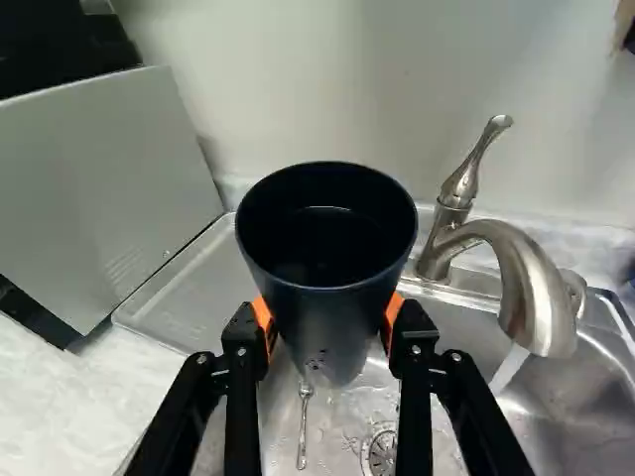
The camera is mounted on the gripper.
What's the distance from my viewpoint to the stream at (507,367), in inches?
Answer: 8.2
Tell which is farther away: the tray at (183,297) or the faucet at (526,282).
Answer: tray
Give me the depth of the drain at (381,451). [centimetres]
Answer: 42.7
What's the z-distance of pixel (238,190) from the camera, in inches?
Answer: 22.3
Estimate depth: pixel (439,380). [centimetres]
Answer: 11.4
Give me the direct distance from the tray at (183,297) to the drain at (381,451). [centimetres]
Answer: 45.9
